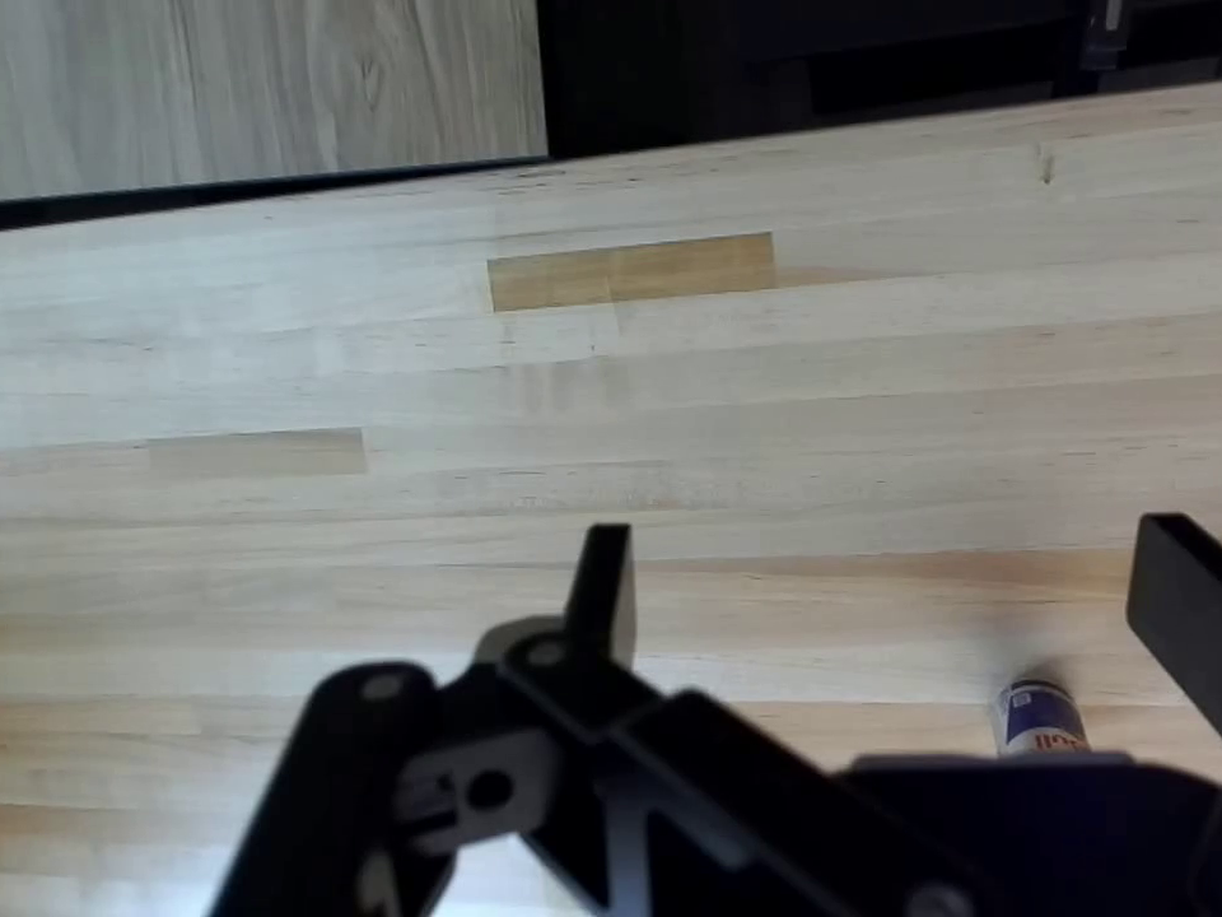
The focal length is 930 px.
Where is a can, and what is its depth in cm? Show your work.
Location: (1036, 716)
Endpoints: (994, 716), (1078, 711)
Apparent span = √((1078 − 994)² + (716 − 711)²) = 84 px
Actual span ≈ 4.8 cm
Depth = focal length × actual span / apparent span = 930 × 4.8 / 84 = 53.1 cm
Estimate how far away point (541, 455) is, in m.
0.63
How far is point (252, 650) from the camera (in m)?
0.71
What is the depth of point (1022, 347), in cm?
54.8
